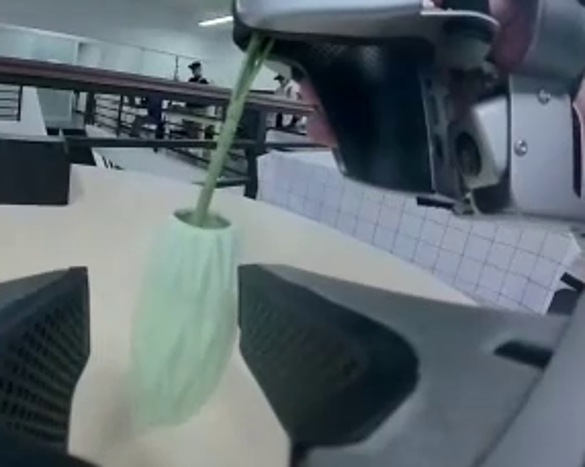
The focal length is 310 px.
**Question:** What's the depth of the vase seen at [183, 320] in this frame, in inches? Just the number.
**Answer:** 5.5

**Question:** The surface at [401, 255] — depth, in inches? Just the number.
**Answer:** 41.9

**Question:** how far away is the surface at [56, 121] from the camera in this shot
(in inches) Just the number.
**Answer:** 156.4

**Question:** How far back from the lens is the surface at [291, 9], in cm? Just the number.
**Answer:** 10.3

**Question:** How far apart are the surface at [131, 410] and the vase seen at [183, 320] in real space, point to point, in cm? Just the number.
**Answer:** 8.9

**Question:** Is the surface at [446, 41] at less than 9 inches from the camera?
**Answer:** yes

